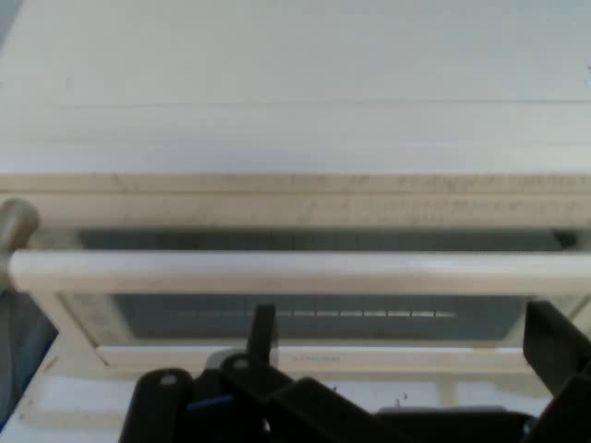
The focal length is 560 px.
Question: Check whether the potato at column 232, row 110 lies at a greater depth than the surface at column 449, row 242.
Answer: I can't find the potato in this picture.

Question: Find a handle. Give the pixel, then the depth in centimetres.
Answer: column 296, row 270, 29.8 cm

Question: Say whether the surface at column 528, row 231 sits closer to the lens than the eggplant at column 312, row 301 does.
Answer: I can't tell, because I don't see any eggplant.

